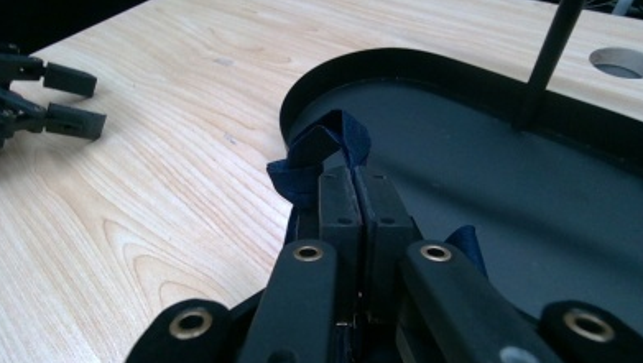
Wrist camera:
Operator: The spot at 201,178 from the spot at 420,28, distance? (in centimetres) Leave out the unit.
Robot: 27.5
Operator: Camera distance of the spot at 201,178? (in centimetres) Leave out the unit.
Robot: 26.7
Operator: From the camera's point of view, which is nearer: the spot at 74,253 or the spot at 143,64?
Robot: spot at 74,253
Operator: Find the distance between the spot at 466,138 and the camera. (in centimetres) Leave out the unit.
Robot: 26.2
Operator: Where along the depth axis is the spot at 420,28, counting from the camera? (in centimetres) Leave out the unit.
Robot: 37.8
